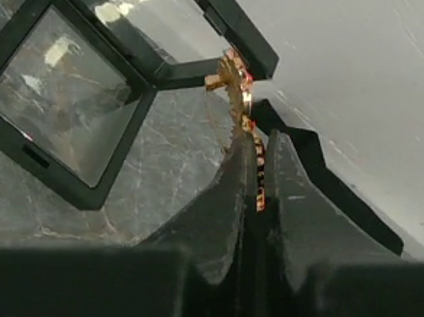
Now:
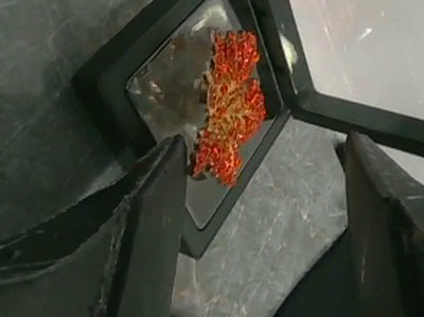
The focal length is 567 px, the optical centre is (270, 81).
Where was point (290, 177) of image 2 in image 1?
[186, 134]
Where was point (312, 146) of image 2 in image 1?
[202, 106]
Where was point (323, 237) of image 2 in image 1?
hidden
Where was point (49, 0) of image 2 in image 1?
out of view
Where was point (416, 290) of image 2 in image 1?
on the gripper
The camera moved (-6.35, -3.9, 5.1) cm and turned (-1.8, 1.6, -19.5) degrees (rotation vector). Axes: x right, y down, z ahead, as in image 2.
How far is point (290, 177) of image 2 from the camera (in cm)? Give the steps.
In image 1: (186, 134)
Lens distortion: small
Without the rotation = (186, 134) rotated by (1.8, -1.6, 19.5) degrees = (160, 83)
Shift in x = 160 - 290 = -130 px
Pixels from centre = 160 - 270 = -110 px
Depth = (focal length * move right - pixels from centre * move ahead) / shift = (567 * (-6.35) - (-110) * 5.1) / (-130) = (-3600.45 - (-561)) / (-130) = -3039.45 / (-130) = 23.4 cm
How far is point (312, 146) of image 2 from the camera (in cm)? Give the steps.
In image 1: (202, 106)
Lens distortion: small
Without the rotation = (202, 106) rotated by (1.8, -1.6, 19.5) degrees = (185, 62)
Shift in x = 185 - 312 = -127 px
Pixels from centre = 185 - 270 = -85 px
Depth = (focal length * move right - pixels from centre * move ahead) / shift = (567 * (-6.35) - (-85) * 5.1) / (-127) = (-3600.45 - (-433.5)) / (-127) = -3166.95 / (-127) = 24.9 cm
